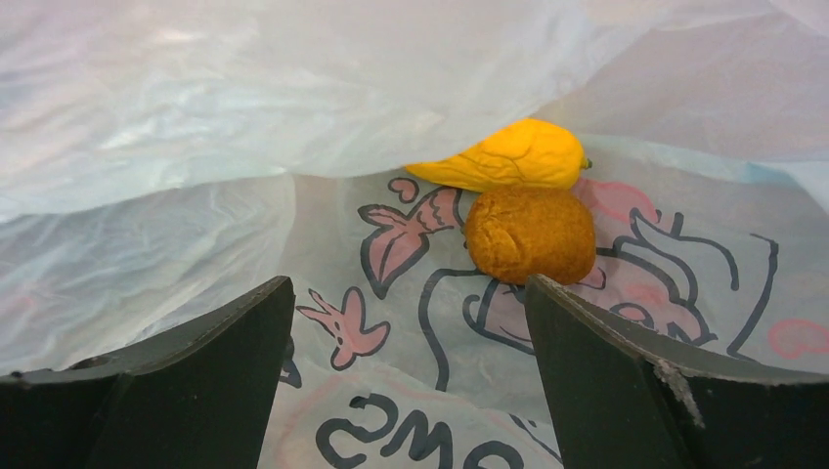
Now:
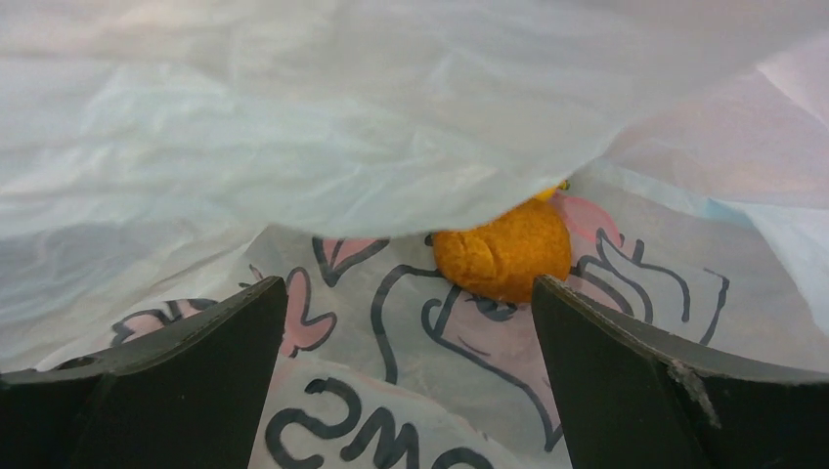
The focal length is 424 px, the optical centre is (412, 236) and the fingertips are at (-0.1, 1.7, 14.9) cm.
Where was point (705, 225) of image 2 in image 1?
[747, 190]
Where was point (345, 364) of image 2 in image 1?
[396, 367]
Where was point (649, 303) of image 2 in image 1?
[692, 275]
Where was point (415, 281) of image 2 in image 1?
[453, 281]
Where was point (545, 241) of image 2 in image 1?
[563, 223]
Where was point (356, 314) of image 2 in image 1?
[406, 319]
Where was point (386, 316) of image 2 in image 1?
[432, 316]
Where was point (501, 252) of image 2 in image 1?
[522, 238]
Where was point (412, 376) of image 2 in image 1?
[463, 369]
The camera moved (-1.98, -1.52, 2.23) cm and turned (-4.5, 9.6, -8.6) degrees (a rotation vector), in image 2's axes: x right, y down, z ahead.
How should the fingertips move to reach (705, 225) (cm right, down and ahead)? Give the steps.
Match in image 1: (747, 190)
Lens distortion: small
With the camera's turn undone = (747, 190) rotated by (4.5, -9.6, 8.6) degrees = (651, 204)
Disparity in x = 651 - 705 = -54 px
Pixels from centre = 651 - 412 = 239 px
Depth = (focal length * move right - pixels from centre * move ahead) / disparity = (424 * (-1.98) - 239 * 2.23) / (-54) = (-839.52 - 532.97) / (-54) = -1372.49 / (-54) = 25.4 cm
Right of the camera ≈ 17.8 cm
Down from the camera ≈ -0.7 cm
From the fingertips = (right, down, depth) - fingertips = (17.8, -0.7, 25.4) - (-0.1, 1.7, 14.9) = (17.9, -2.4, 10.5) cm
Between the fingers? no
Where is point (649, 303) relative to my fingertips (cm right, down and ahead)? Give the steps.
Match in image 1: (692, 275)
Lens distortion: small
With the camera's turn undone = (692, 275) rotated by (4.5, -9.6, 8.6) degrees = (593, 272)
Disparity in x = 593 - 649 = -56 px
Pixels from centre = 593 - 412 = 181 px
Depth = (focal length * move right - pixels from centre * move ahead) / disparity = (424 * (-1.98) - 181 * 2.23) / (-56) = (-839.52 - 403.63) / (-56) = -1243.15 / (-56) = 22.2 cm
Right of the camera = (x - centre x) * depth / focal length = (649 - 412) * 22.2 / 424 = 12.4 cm
Down from the camera = (y - centre y) * depth / focal length = (303 - 236) * 22.2 / 424 = 3.5 cm
From the fingertips = (right, down, depth) - fingertips = (12.4, 3.5, 22.2) - (-0.1, 1.7, 14.9) = (12.5, 1.8, 7.3) cm
Between the fingers? no
